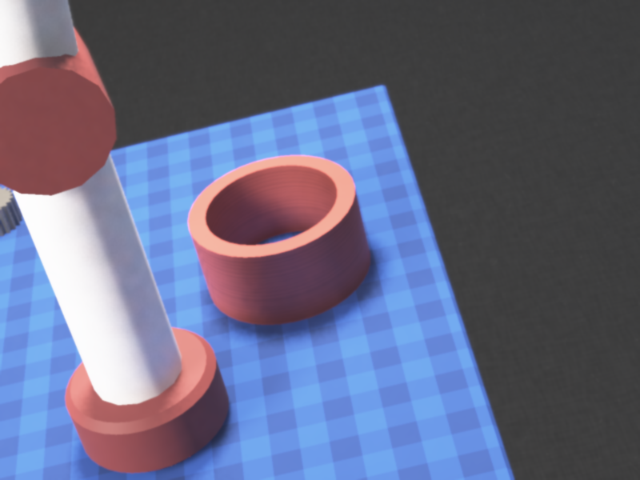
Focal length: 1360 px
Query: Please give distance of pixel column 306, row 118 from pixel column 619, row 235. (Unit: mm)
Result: 1163
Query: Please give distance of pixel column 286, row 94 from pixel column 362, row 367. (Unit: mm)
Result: 1853
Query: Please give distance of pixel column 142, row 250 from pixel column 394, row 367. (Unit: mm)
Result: 148
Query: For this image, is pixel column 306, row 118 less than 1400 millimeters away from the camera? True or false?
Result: True
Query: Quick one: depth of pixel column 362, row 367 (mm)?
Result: 710
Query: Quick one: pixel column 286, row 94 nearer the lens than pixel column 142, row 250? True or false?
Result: False
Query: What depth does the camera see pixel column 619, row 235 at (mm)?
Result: 1995
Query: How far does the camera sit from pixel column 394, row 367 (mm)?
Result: 706
